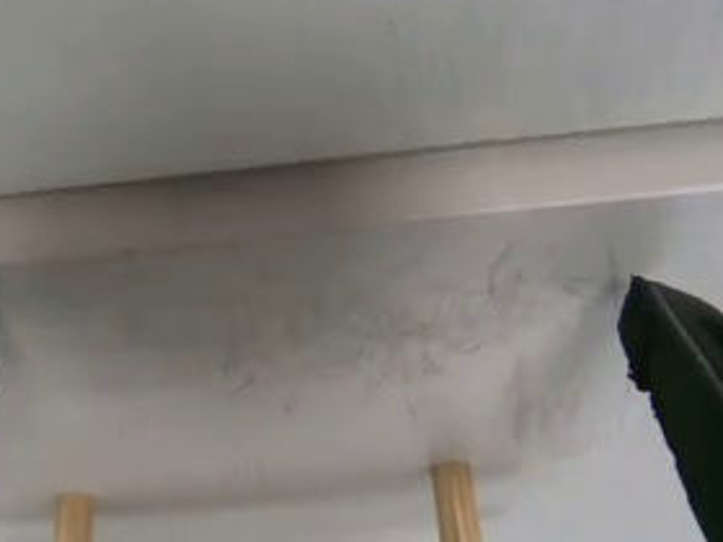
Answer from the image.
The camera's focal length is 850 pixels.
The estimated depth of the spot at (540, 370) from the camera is 19.9 cm.
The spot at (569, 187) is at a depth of 16.0 cm.
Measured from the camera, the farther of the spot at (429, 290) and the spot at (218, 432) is the spot at (218, 432).
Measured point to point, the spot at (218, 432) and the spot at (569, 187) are 10.0 cm apart.
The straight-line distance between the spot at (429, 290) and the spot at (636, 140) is 4.6 cm.
